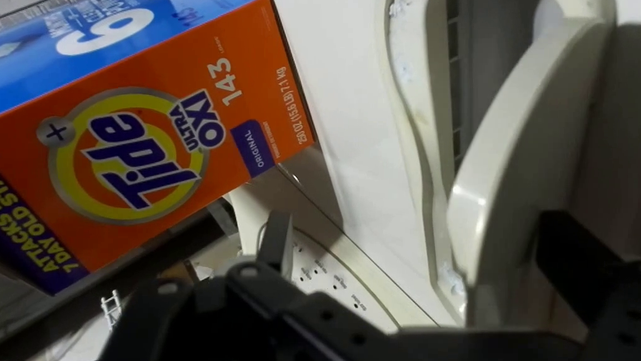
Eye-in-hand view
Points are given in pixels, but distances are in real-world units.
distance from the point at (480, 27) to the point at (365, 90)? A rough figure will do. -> 11 cm
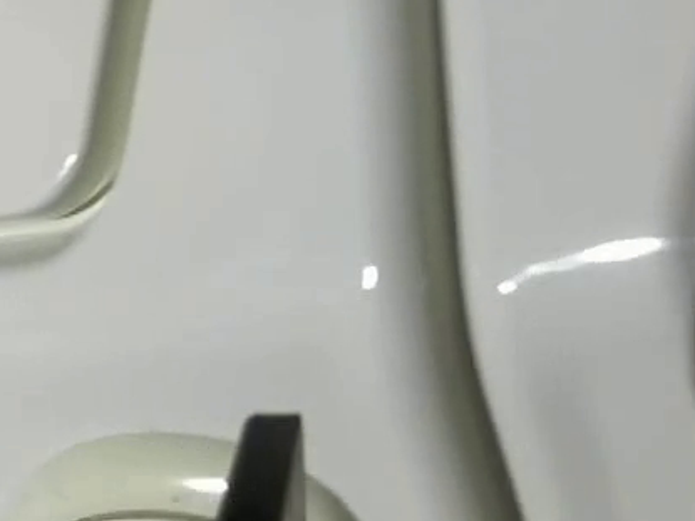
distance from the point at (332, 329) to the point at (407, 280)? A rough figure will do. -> 2 cm
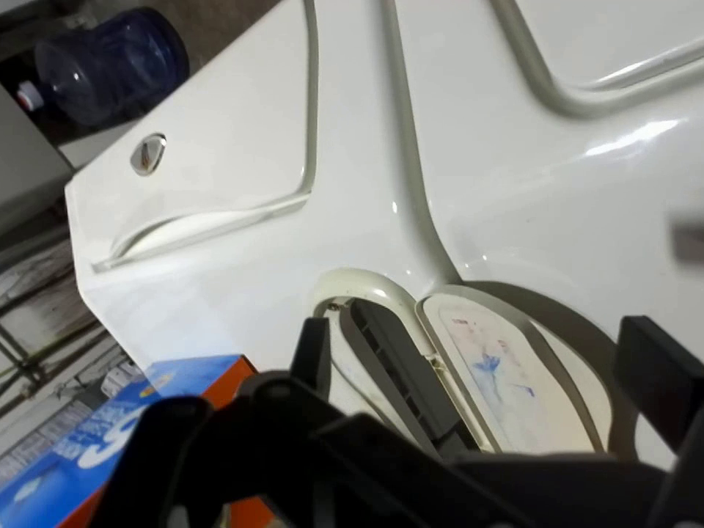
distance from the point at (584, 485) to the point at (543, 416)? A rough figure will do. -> 26 cm
